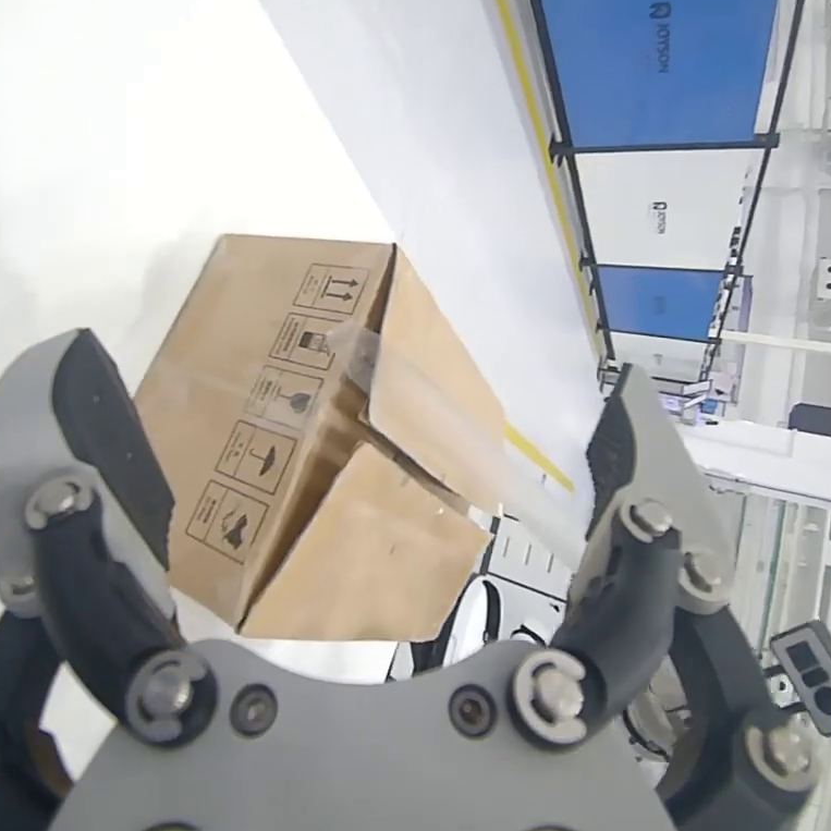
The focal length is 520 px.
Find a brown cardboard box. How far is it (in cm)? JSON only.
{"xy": [321, 422], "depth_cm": 29.4}
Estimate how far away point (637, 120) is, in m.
2.735
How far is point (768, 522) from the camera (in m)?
5.966
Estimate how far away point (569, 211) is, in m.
3.616
